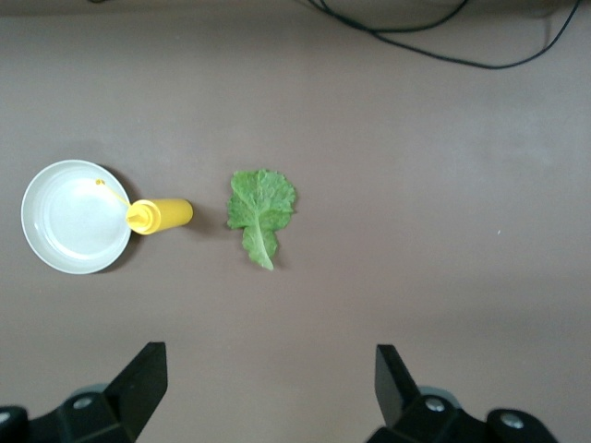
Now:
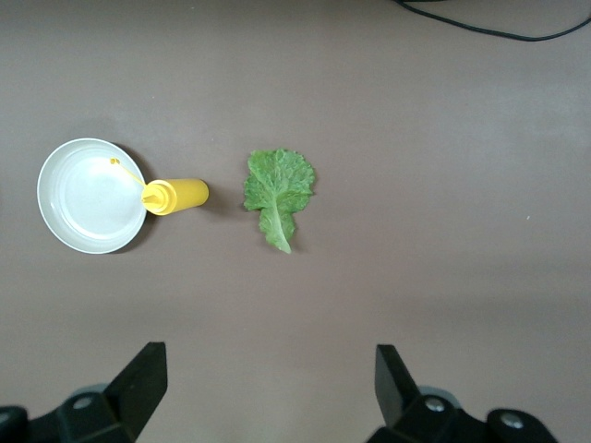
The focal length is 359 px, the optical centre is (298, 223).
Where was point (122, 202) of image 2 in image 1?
[107, 222]
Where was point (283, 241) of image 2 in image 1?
[265, 258]
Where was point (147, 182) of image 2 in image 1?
[132, 202]
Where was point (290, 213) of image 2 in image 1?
[272, 231]
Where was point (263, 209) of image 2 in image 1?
[246, 227]
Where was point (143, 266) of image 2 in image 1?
[127, 285]
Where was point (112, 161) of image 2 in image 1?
[97, 182]
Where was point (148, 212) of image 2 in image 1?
[132, 232]
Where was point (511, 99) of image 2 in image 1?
[478, 121]
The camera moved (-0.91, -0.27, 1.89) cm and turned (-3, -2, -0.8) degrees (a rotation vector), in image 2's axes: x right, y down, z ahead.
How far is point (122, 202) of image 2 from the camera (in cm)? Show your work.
In image 1: (107, 222)
Lens distortion: small
Without the rotation = (107, 222) rotated by (3, 2, 0.8) degrees = (123, 201)
Disparity in x = 123 - 122 = 1 px, too small to triangulate
Depth by eye ~ 62.0 cm
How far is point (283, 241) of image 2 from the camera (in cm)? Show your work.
In image 1: (265, 258)
Lens distortion: small
Without the rotation = (265, 258) rotated by (3, 2, 0.8) degrees = (277, 239)
Disparity in x = 277 - 283 = -6 px, too small to triangulate
Depth by eye ~ 58.2 cm
